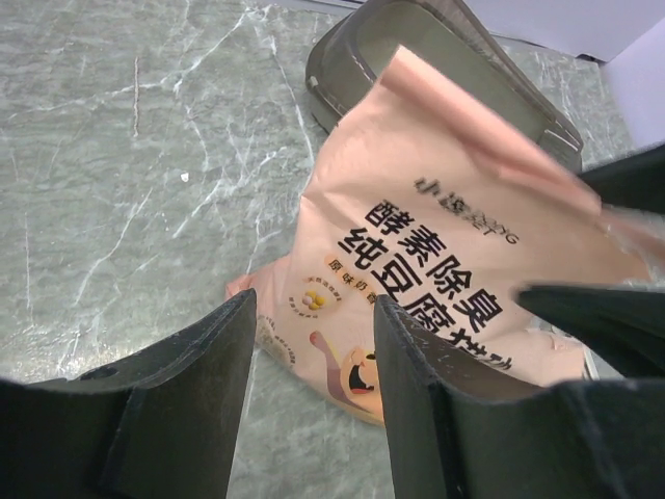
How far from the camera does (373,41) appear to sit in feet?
1.855

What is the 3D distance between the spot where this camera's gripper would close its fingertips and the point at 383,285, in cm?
12.7

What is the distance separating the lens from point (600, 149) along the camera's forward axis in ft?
2.275

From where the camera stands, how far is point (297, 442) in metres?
0.373

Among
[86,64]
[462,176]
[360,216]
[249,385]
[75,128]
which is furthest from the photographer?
[86,64]

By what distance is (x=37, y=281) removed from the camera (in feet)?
1.142

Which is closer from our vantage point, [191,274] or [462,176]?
[462,176]

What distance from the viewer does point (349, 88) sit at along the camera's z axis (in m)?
0.430

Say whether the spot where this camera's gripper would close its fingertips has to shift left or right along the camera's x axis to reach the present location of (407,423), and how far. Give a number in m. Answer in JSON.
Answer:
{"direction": "right", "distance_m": 0.022}

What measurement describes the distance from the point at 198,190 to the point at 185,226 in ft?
0.140

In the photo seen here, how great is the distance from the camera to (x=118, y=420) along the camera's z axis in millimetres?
55

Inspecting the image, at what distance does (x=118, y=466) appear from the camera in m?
0.060

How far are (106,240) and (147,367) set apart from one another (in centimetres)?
34.8

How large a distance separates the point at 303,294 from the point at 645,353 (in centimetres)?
19.5

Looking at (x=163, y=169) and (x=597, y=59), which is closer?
(x=163, y=169)

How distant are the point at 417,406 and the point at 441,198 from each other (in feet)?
0.519

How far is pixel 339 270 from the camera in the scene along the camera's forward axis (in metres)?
0.272

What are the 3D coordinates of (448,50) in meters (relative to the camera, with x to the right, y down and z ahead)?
(0.167, -0.287, 0.575)

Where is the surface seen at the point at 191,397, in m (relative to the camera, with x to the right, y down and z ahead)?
(-0.029, 0.030, 0.083)

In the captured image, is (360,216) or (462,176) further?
(360,216)

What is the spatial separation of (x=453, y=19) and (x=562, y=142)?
22.0cm

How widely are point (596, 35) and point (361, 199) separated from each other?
0.793m

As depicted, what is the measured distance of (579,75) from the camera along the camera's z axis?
753 millimetres

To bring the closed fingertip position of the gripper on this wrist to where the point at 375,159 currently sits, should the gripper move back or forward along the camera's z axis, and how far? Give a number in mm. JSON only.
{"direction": "forward", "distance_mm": 68}

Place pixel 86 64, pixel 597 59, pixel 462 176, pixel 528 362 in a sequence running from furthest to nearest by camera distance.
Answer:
pixel 597 59 → pixel 86 64 → pixel 528 362 → pixel 462 176

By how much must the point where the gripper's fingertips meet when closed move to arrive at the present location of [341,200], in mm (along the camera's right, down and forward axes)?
(12, -49, 95)

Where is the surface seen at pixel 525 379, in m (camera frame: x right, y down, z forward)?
(0.136, 0.089, 0.283)
